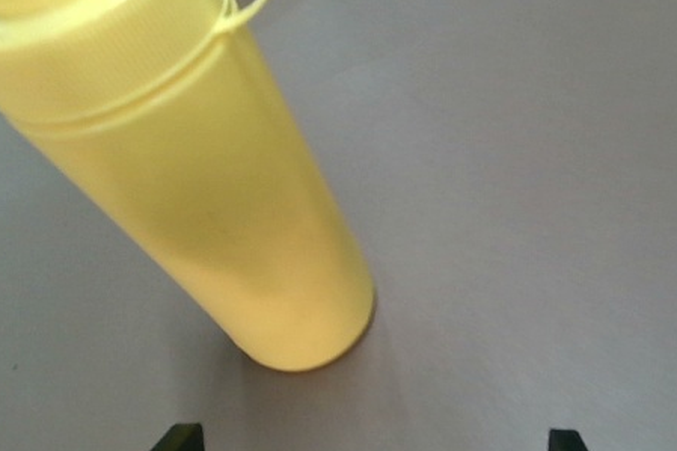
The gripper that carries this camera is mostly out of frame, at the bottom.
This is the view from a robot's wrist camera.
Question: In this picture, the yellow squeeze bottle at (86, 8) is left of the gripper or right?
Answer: left

